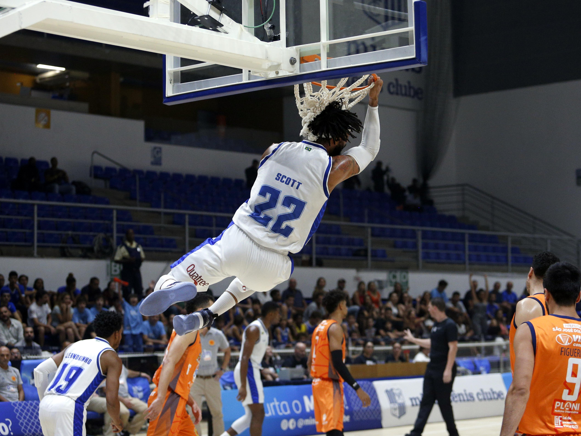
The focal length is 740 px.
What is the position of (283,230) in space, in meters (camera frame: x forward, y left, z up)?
(4.70, 0.04, -0.08)

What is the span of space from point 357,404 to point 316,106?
810 cm

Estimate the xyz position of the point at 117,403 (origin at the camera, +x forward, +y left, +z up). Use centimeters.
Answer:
(604, 140, -150)

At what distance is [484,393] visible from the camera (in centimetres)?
1384

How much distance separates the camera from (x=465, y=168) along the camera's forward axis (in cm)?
2736

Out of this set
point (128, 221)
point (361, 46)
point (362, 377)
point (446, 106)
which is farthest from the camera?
point (446, 106)

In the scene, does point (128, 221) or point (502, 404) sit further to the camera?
point (128, 221)

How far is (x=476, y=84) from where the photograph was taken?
84.3ft

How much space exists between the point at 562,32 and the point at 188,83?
68.8 ft

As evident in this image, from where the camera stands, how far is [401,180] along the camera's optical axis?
25.9 meters

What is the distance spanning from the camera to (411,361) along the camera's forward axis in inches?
557

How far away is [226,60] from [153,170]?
1593cm

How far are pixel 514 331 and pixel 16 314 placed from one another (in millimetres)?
8477

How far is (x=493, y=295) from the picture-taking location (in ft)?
62.6

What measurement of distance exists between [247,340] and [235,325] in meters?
4.57

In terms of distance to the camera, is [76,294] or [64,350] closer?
[64,350]

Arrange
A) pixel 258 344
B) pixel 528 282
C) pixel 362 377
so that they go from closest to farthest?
pixel 528 282 < pixel 258 344 < pixel 362 377

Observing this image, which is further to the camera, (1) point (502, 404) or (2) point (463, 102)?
(2) point (463, 102)

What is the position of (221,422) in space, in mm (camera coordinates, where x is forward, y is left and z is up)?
(9551, 891, -2620)

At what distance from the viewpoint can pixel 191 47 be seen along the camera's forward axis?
14.5 ft

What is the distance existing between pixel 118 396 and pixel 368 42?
558 centimetres

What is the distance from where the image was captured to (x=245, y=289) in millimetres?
5073

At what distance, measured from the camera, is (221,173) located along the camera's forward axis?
2159 cm
